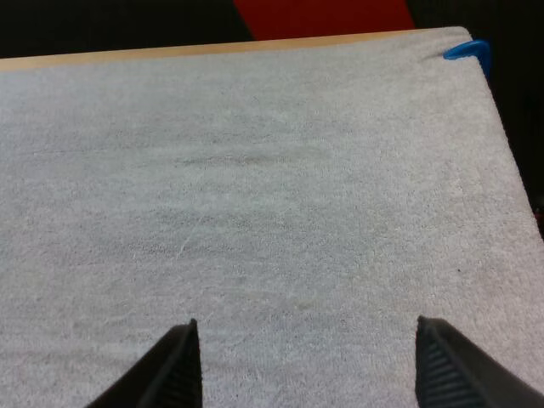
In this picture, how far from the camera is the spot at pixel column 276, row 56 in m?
0.672
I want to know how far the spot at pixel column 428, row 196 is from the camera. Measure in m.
0.455
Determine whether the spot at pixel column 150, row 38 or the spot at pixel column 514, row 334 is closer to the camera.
spot at pixel column 514, row 334
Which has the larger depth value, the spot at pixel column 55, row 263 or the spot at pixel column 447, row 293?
spot at pixel column 55, row 263
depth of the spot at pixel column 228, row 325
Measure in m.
0.386
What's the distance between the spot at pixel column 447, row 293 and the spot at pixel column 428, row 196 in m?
0.104
